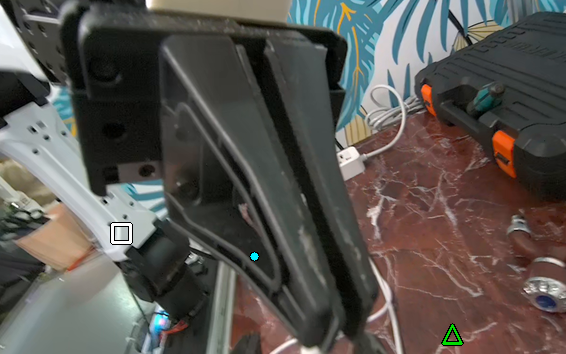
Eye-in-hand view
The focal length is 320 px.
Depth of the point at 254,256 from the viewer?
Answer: 8.7 centimeters
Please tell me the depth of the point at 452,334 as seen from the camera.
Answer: 31.1 centimeters
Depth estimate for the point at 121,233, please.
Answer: 41.7 centimeters
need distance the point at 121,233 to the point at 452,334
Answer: 39.4 centimeters
